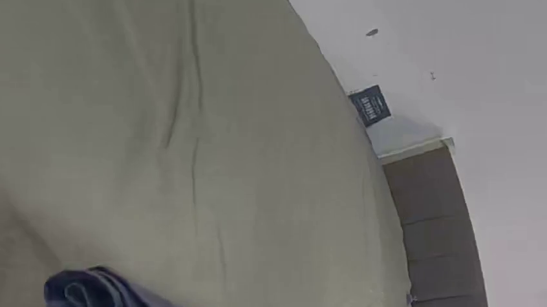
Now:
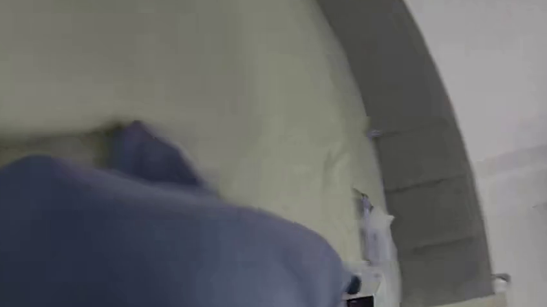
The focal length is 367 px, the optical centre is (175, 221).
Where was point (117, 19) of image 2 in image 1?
[263, 267]
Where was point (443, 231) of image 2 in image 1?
out of view
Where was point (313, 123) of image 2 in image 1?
[354, 298]
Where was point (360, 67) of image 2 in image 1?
[412, 240]
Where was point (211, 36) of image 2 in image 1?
[299, 260]
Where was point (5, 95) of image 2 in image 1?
out of view
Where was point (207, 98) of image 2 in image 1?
[291, 298]
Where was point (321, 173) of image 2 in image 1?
out of view
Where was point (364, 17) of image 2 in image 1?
[423, 194]
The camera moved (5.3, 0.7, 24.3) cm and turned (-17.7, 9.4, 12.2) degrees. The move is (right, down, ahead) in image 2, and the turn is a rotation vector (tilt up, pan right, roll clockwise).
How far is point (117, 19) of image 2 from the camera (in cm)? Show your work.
Same point in image 1: (263, 267)
Lens distortion: too large to triangulate
Estimated depth ≈ 15.1 cm
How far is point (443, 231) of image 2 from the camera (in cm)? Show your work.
Same point in image 1: out of view, so can't triangulate
Estimated depth ≈ 78.1 cm
